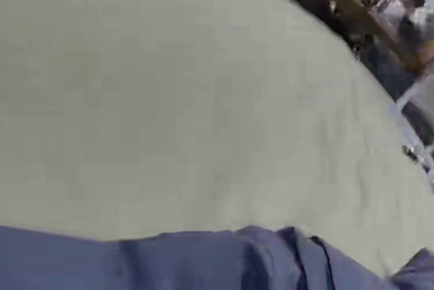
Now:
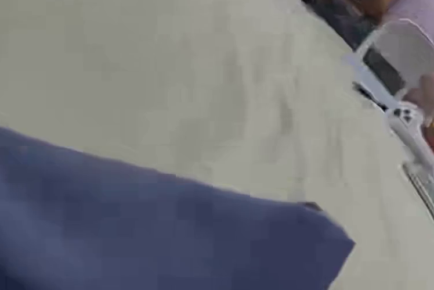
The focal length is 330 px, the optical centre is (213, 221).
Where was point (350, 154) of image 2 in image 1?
[406, 221]
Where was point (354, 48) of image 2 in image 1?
[394, 99]
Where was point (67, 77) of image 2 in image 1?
[220, 147]
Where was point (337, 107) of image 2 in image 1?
[395, 174]
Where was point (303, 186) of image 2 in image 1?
[380, 254]
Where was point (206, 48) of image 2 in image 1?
[303, 117]
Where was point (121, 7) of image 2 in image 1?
[236, 70]
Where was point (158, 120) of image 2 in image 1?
[288, 194]
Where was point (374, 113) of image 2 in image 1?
[419, 176]
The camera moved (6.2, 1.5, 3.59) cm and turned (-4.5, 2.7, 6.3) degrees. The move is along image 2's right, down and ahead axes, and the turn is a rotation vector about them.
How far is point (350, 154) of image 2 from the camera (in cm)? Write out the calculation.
In image 1: (406, 221)
Lens distortion: too large to triangulate
Estimated depth ≈ 28.8 cm
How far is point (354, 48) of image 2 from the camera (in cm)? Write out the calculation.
In image 1: (394, 99)
Lens distortion: too large to triangulate
Estimated depth ≈ 118.3 cm
